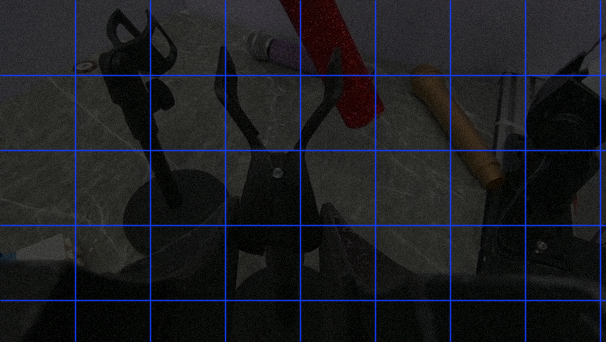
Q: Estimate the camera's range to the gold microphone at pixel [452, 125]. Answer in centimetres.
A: 45.2 cm
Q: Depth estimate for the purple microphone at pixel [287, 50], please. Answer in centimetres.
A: 57.2 cm
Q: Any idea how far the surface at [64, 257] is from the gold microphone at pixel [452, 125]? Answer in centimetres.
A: 46.9 cm
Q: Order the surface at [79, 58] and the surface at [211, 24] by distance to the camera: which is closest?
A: the surface at [79, 58]
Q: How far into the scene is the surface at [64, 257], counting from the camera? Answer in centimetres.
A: 29.7 cm
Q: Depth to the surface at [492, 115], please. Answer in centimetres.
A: 50.9 cm
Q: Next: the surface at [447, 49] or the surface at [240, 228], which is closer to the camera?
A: the surface at [240, 228]
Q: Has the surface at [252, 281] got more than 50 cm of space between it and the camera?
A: nope
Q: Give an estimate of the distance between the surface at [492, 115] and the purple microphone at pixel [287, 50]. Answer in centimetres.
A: 34.4 cm
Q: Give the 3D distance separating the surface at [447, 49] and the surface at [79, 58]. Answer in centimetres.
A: 67.9 cm
